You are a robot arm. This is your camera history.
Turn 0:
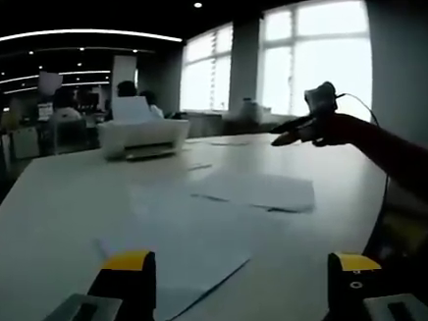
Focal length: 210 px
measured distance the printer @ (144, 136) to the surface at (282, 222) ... 0.717 metres
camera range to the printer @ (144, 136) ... 0.887 metres
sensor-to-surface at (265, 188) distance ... 0.536 metres
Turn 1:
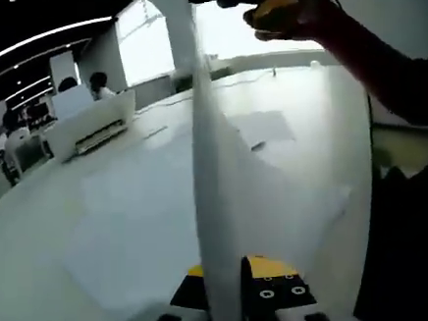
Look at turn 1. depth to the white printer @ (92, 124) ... 0.727 metres
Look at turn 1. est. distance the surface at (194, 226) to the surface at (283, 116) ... 0.368 metres
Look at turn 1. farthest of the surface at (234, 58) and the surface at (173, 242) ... The surface at (234, 58)
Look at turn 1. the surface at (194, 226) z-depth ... 0.230 metres
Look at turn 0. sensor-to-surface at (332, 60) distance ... 1.997 metres
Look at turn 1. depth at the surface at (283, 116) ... 0.484 metres
